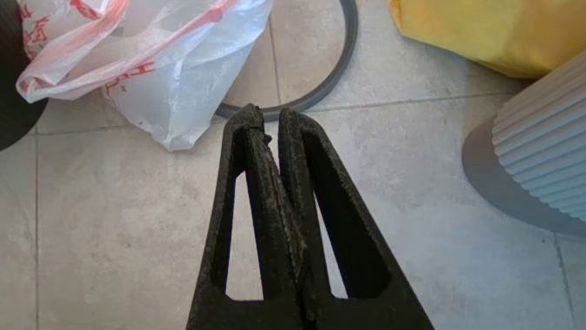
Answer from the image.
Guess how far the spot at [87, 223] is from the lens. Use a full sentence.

The spot at [87, 223] lies at roughly 63.7 centimeters from the camera.

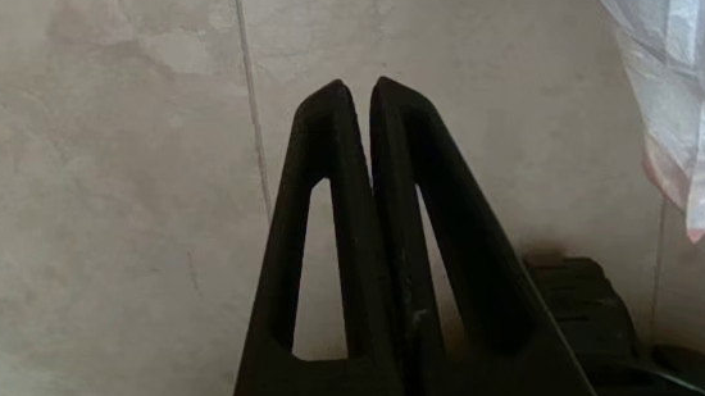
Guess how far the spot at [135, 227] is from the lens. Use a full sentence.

The spot at [135, 227] lies at roughly 63.2 centimeters from the camera.

